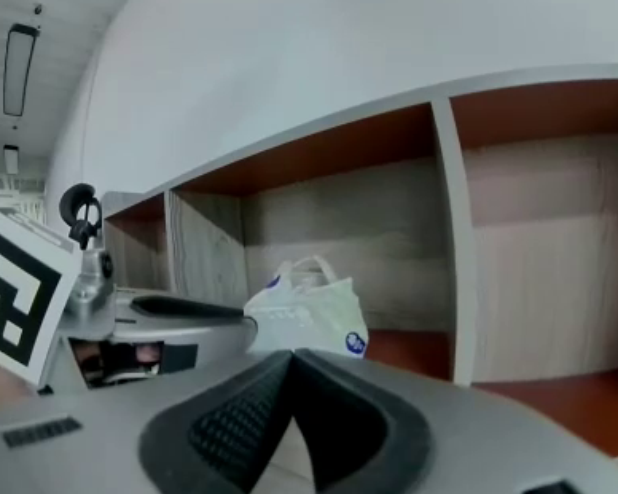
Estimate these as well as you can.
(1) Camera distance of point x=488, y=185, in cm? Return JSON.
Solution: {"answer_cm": 22.0}
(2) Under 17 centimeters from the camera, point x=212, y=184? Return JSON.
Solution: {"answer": false}
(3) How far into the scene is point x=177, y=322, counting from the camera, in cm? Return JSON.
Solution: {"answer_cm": 13.5}
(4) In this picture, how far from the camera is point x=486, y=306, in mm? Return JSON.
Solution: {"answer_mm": 229}
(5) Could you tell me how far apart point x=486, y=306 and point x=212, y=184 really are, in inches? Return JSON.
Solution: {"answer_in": 13.6}
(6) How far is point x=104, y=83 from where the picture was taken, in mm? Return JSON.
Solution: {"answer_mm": 838}
